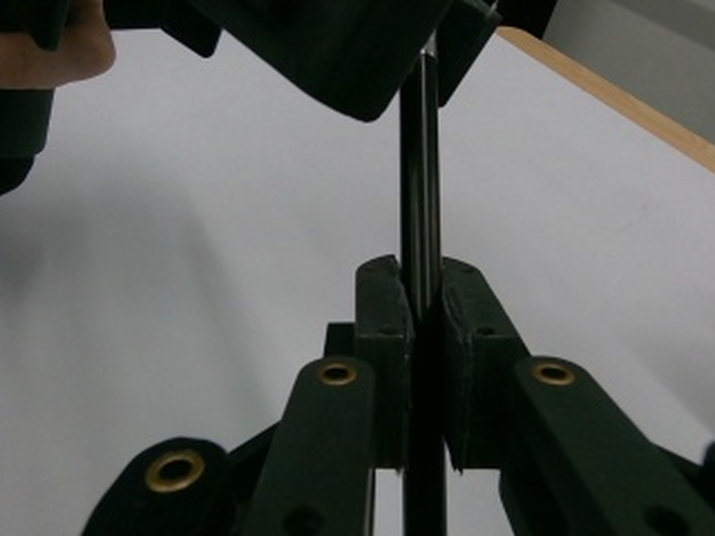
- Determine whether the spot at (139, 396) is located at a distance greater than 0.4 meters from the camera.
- No
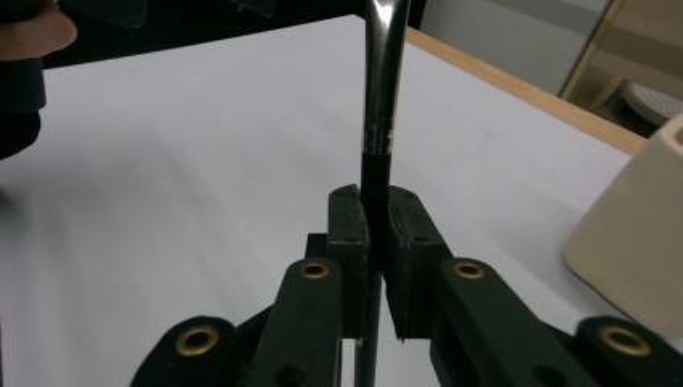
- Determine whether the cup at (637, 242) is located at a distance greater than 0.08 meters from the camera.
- Yes
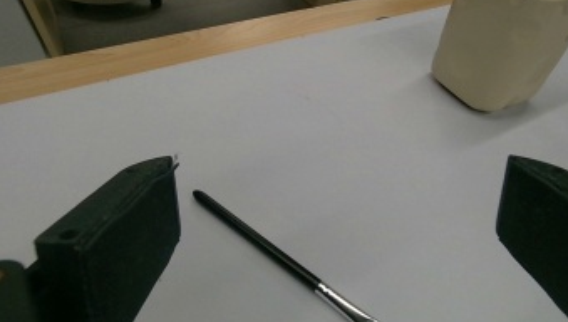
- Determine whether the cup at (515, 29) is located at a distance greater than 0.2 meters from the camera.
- Yes
